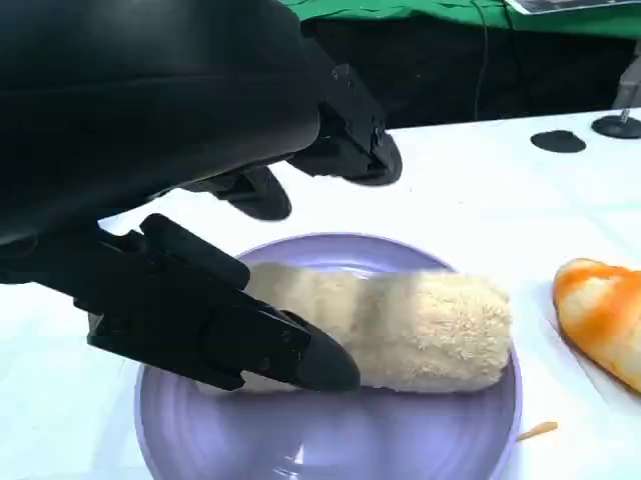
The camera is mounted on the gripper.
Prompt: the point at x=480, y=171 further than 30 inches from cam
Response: No.

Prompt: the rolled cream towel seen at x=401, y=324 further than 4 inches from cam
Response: Yes.

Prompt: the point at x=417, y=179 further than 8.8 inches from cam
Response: Yes.

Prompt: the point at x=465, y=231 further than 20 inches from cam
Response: No.

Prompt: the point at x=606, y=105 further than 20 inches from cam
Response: Yes.

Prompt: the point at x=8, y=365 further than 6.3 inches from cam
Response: Yes.

